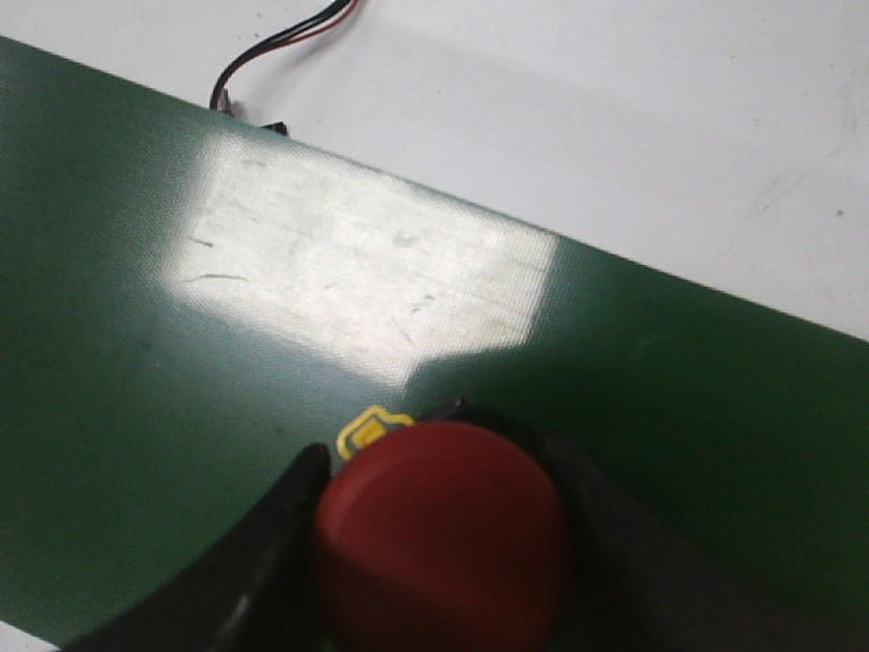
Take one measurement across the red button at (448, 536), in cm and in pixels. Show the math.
True size ≈ 3.4 cm
Endpoints: (315, 536), (568, 536)
Size in pixels = 568 − 315 = 253 px
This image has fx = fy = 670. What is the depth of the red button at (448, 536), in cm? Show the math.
Depth = focal length × true size / size in pixels = 670 × 3.4 / 253 = 9.0 cm
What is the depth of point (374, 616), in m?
0.085
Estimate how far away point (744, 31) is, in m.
0.254
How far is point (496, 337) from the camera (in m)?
0.175
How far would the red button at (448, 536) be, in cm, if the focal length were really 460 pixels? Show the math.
Depth = focal length × true size / size in pixels = 460 × 3.4 / 253 = 6.2 cm
